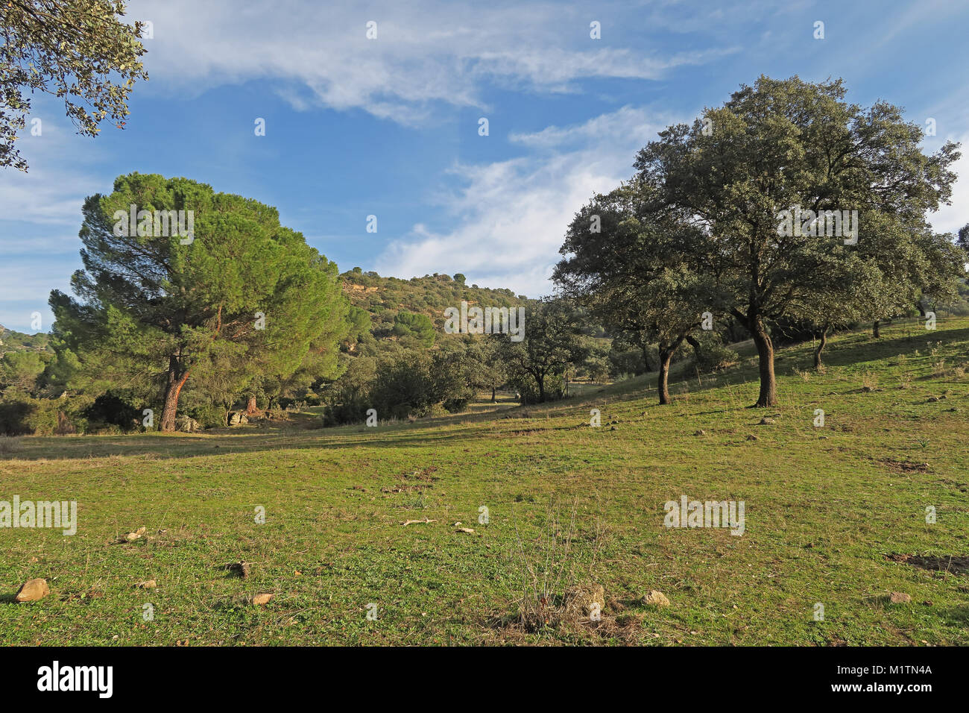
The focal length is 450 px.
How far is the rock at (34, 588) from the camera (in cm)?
475.8
